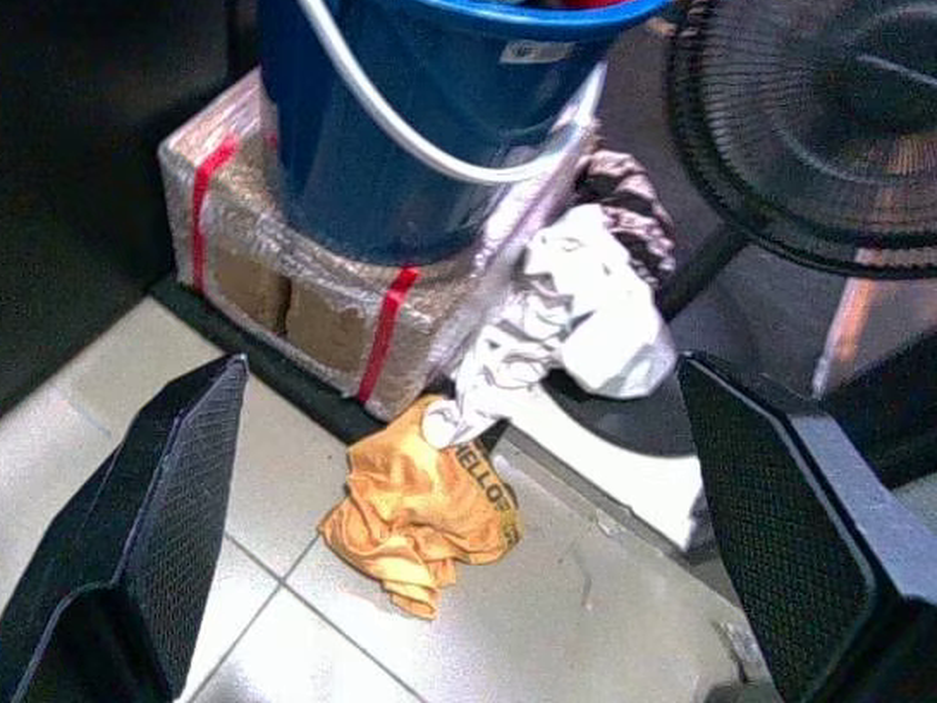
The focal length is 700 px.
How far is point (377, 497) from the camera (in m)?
0.757
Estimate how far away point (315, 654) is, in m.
0.705
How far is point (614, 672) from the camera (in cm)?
75.7
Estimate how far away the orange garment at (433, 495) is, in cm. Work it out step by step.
Physical span ≈ 18.8 cm
Endpoints: (355, 566), (482, 451)
Apparent span = √((482 - 355)² + (566 - 451)²) = 171 px
Distance = focal length · physical span / apparent span = 700 · 18.8 / 171 = 77.0 cm
